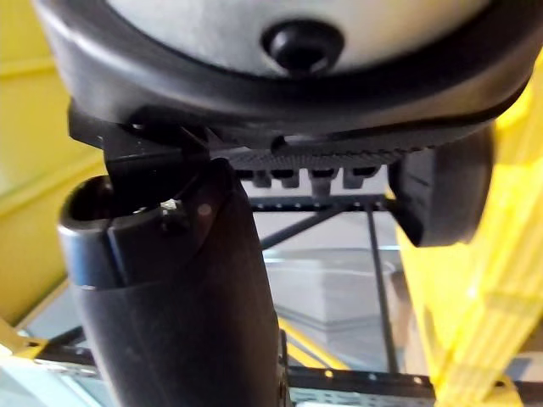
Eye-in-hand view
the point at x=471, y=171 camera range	20.5 cm
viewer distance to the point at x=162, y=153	6.1 cm
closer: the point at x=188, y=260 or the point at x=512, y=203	the point at x=188, y=260
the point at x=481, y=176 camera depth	20.5 cm
